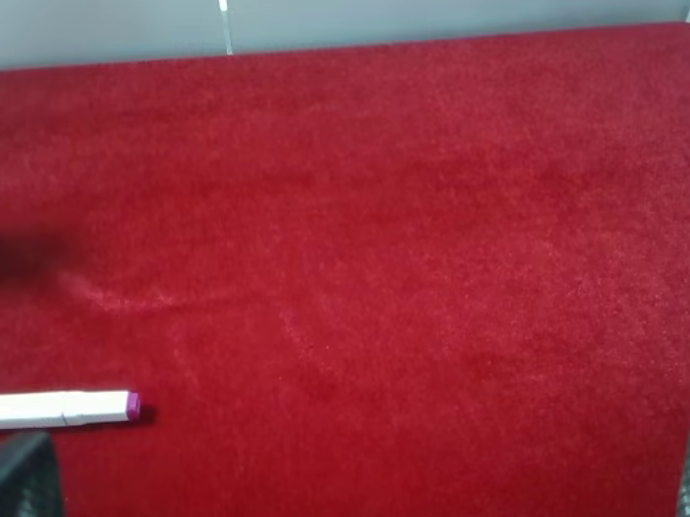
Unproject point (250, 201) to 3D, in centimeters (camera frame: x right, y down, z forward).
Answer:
(-6.3, -3.8, 53.9)

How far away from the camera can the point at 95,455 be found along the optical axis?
40.9 centimetres

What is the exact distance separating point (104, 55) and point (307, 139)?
207mm

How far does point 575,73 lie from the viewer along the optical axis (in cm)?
63.7

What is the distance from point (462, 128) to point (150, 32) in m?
0.269

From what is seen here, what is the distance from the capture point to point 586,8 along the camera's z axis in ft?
2.322

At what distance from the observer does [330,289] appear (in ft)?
1.595

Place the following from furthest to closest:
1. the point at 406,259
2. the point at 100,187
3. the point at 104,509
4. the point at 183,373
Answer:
the point at 100,187, the point at 406,259, the point at 183,373, the point at 104,509

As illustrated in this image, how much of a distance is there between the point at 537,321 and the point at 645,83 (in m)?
0.262

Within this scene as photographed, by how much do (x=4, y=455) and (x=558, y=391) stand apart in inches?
14.50

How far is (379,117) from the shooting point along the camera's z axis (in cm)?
60.0

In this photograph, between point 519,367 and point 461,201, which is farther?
point 461,201

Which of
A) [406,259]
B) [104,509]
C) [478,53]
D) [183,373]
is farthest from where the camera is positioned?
[478,53]

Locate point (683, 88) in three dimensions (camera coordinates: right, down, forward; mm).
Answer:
(258, -129, 623)

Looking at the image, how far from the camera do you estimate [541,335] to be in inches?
18.22

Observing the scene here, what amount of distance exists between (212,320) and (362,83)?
0.252m

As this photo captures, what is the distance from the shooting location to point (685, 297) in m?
0.482

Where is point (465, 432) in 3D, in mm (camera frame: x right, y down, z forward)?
(63, 91, 419)

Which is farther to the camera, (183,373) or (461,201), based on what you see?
(461,201)

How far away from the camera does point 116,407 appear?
41.2 centimetres

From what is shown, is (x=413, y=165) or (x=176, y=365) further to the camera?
(x=413, y=165)

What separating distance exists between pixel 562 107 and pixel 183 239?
30.0 cm

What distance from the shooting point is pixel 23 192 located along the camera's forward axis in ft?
1.784
